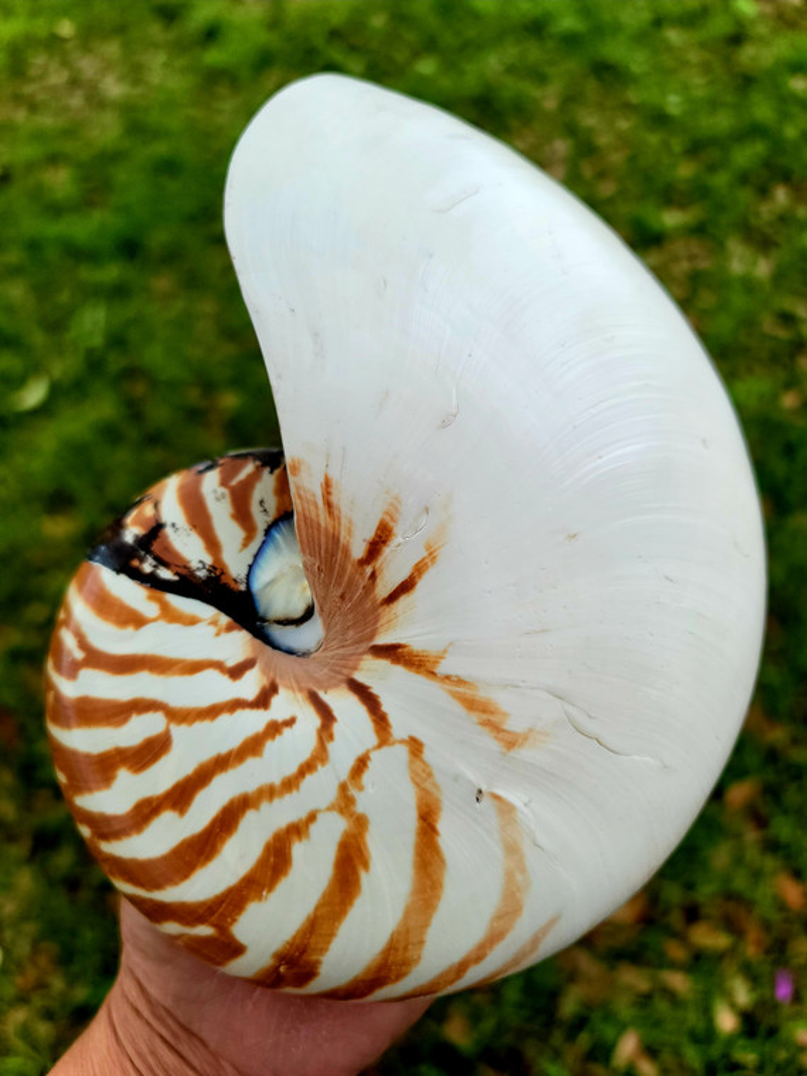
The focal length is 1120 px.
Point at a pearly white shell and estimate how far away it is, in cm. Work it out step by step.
Pixel: (476, 551)
Edges: (455, 119), (490, 976)
Size in pixels = √((490 − 455)² + (976 − 119)²) = 858 px
Actual size ≈ 17.5 cm
Depth = focal length × actual size ÷ size in pixels = 1120 × 17.5 ÷ 858 = 22.8 cm
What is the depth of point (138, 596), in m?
0.263
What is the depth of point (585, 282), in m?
0.234
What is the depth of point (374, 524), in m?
0.231
